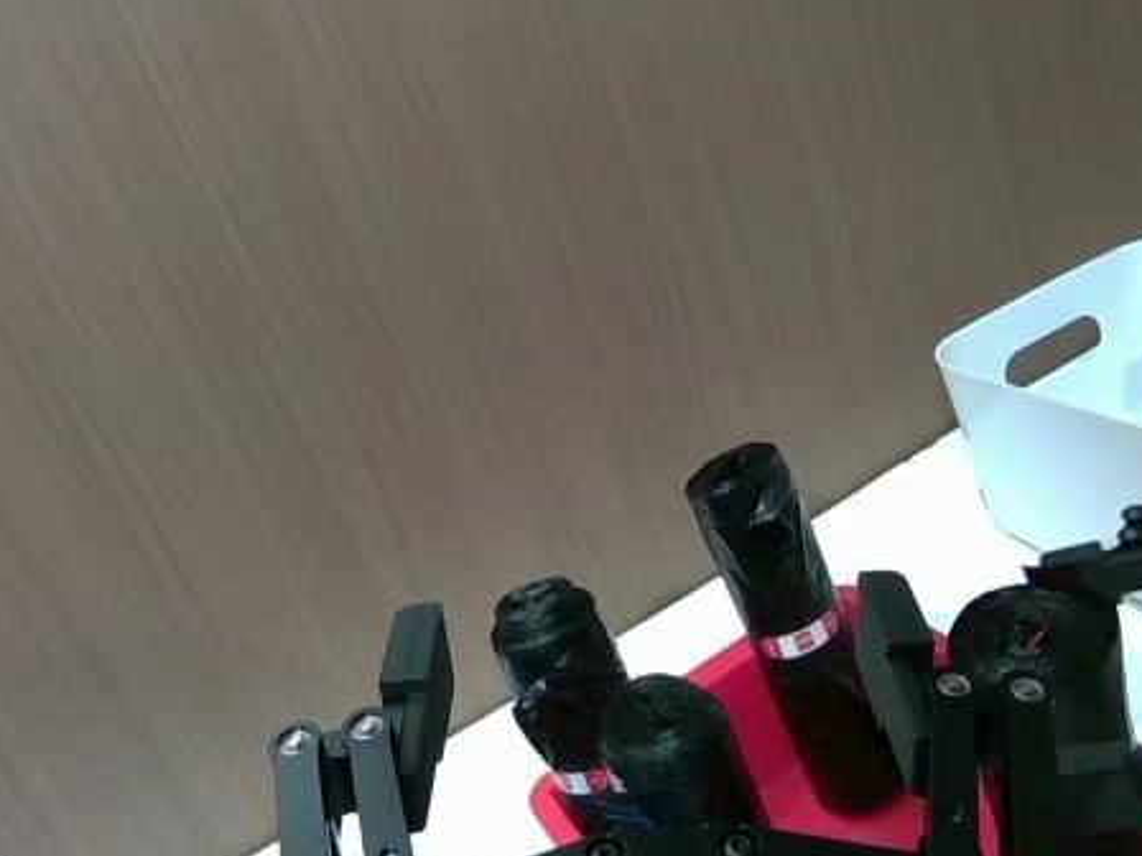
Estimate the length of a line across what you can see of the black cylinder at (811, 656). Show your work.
Real span ≈ 15.9 cm
Endpoints: (726, 454), (873, 804)
Span in the image = √((873 - 726)² + (804 - 454)²) = 380 px
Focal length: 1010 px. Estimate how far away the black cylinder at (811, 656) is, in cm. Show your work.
Distance from the camera = focal length × real span / span in the image = 1010 × 15.9 / 380 = 42.3 cm
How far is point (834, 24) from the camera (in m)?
0.622
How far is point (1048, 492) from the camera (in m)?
0.515
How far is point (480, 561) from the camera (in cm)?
56.4
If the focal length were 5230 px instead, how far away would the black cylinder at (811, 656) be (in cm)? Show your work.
Distance from the camera = focal length × real span / span in the image = 5230 × 15.9 / 380 = 218.8 cm
